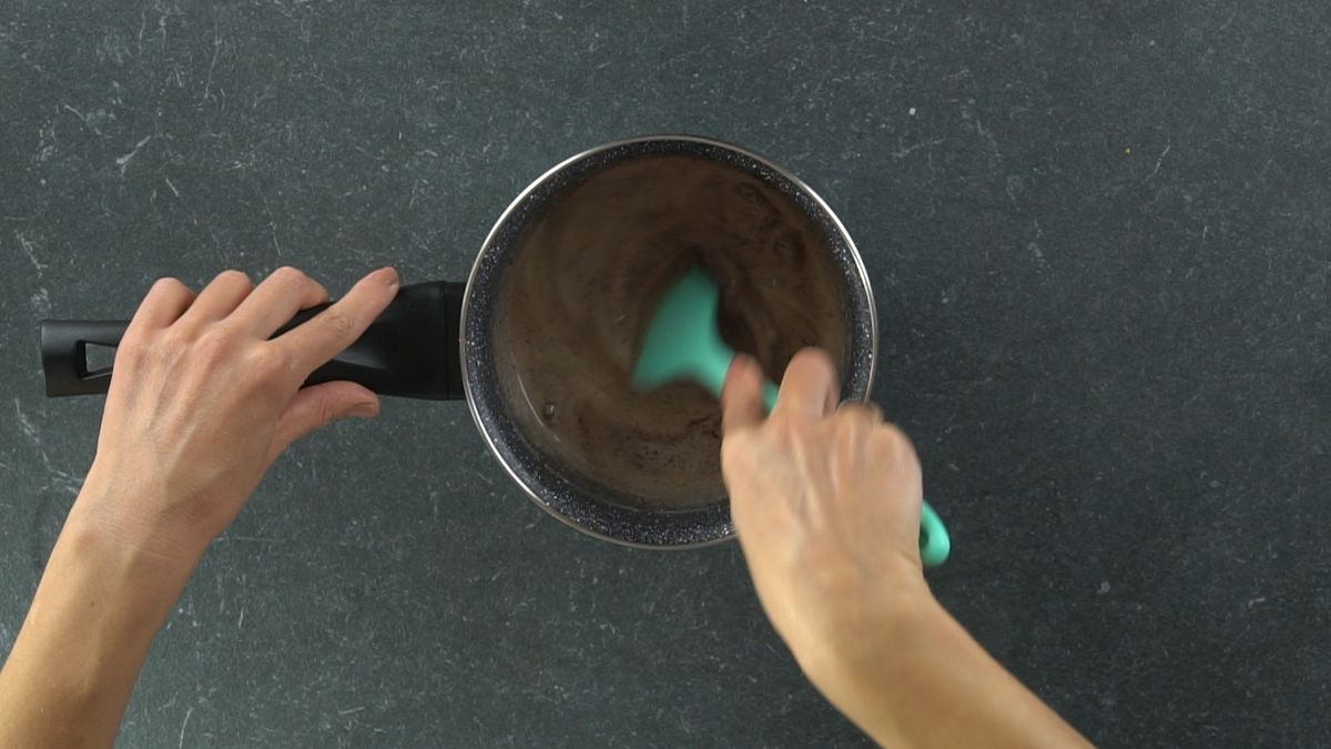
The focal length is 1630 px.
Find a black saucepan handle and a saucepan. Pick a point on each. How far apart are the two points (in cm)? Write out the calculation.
Black saucepan handle: pixel (368, 362), depth ≈ 64.2 cm
Saucepan: pixel (480, 356), depth ≈ 67.0 cm
Gap in the image plane ≈ 4.1 cm
Depth gap = 67.0 - 64.2 = 2.8 cm
Distance = √(gap in the image plane² + depth gap²) = √(4.1² + 2.8²) = 5.0 cm
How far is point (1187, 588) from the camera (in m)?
0.735
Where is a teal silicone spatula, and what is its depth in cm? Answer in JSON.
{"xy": [710, 365], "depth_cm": 71.2}
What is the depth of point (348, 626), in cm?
75.2
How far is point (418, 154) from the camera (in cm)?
74.2
